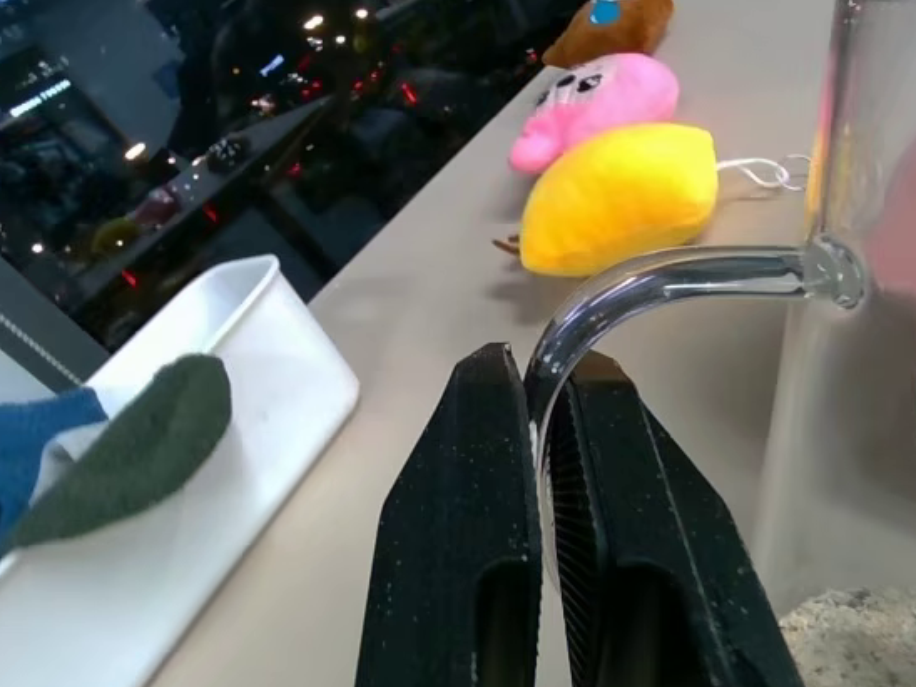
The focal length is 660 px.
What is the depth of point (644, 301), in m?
0.082
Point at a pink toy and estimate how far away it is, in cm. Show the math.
Pixel: (605, 96)
Edge pixels: (520, 135), (672, 73)
Size in the image = sqrt((672 - 520)^2 + (135 - 73)^2) = 164 px
True size ≈ 9.2 cm
Depth = focal length * true size / size in the image = 660 * 9.2 / 164 = 37.0 cm
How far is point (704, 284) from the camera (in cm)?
8.1
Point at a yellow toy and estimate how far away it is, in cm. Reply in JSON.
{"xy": [619, 199], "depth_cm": 28.0}
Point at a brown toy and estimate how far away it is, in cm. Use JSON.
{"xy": [612, 22], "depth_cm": 48.1}
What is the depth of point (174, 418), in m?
0.246
